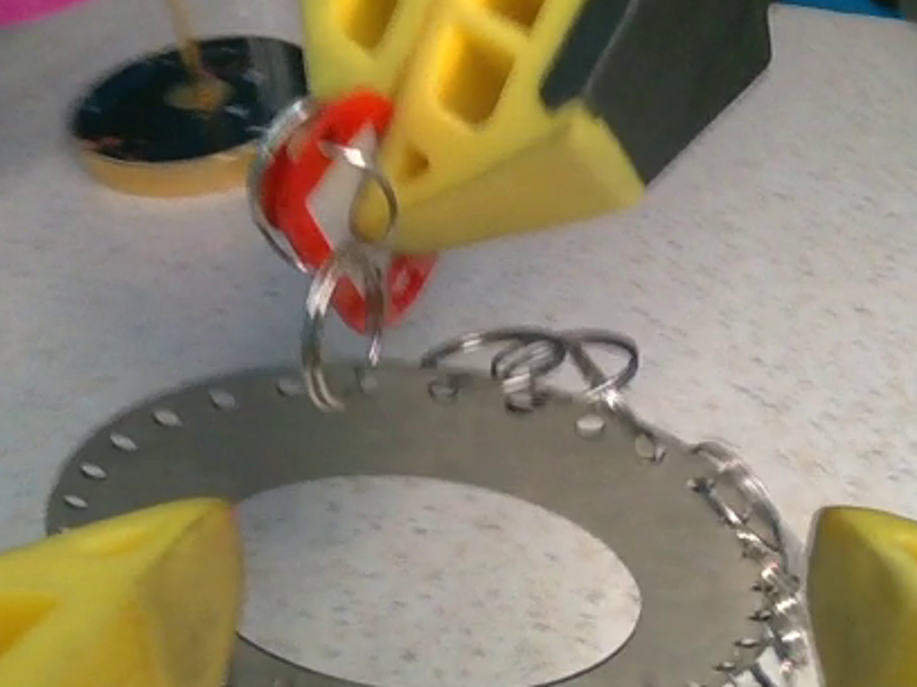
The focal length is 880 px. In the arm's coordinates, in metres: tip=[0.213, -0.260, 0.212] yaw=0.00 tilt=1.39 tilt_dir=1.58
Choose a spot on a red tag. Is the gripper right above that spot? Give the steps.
Red tag: at (307, 188)
Going straight down, the gripper lands: below the picture
Gap right in the picture: about -0.026 m
Gap up in the picture: about 0.033 m
Picture right, in the arm's axes = (cos(yaw), sin(yaw)) = (cos(0.00), sin(0.00)) = (1.000, 0.000)
Picture up, in the arm's axes = (-sin(yaw), cos(yaw)) = (0.000, 1.000)
Move = gap right * picture right + gap up * picture up = -0.026 * (1.000, 0.000) + 0.033 * (0.000, 1.000) = (-0.026, 0.033) m
Target = tip + move = (0.213, -0.260) + (-0.026, 0.033) = (0.187, -0.227) m
Length of the move = sqrt((-0.026)^2 + 0.033^2) = 0.042 m
Lined up (within 0.02 m)? 0.042 >= 0.02, so no
